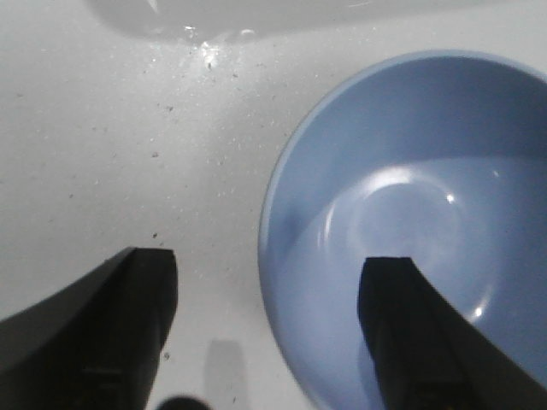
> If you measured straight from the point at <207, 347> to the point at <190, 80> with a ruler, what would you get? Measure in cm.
12.5 centimetres
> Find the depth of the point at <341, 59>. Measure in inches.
8.2 inches
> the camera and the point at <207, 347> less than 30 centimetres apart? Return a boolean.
true
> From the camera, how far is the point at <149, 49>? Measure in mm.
206 millimetres
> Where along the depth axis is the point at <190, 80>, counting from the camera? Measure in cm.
20.4 centimetres
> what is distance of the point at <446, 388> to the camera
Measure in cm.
7.1 centimetres
